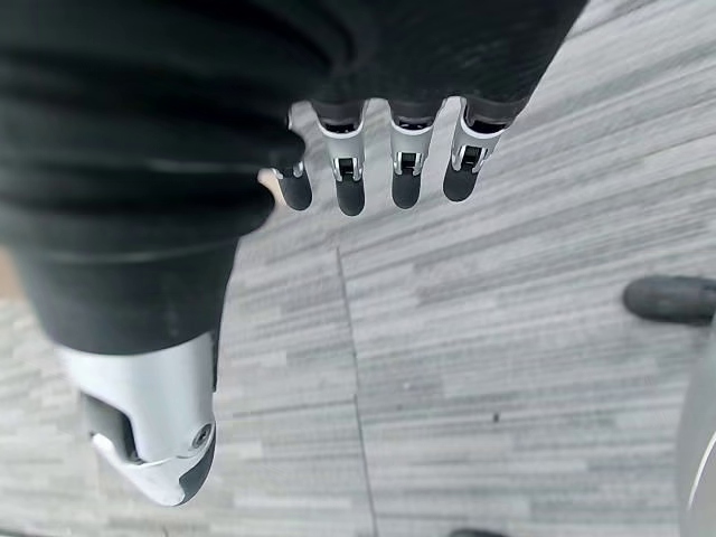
the surface at <316, 458> further than 0.5 m from cam
(yes/no) Yes.
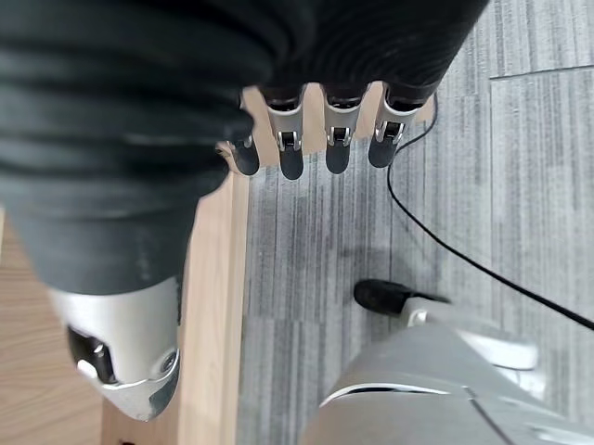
the surface at <534, 74> further than 1.3 m from cam
(yes/no) No.
